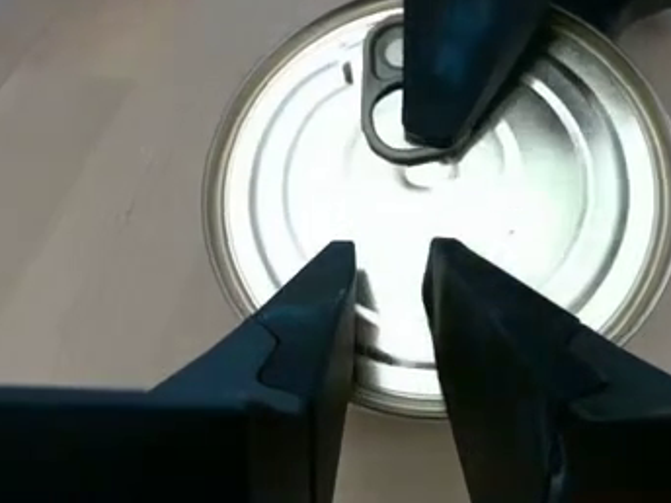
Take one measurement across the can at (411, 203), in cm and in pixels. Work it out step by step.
Actual size ≈ 8.3 cm
Opposite edges: (221, 281), (658, 103)
Size in the image = √((658 - 221)² + (281 - 103)²) = 472 px
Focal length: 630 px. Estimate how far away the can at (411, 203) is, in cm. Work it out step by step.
Distance from the camera = focal length · actual size / size in the image = 630 · 8.3 / 472 = 11.1 cm
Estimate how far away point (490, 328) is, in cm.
7.7
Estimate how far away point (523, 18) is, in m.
0.105
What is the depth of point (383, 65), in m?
0.123
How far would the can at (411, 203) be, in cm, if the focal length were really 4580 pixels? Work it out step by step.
Distance from the camera = focal length · actual size / size in the image = 4580 · 8.3 / 472 = 80.5 cm
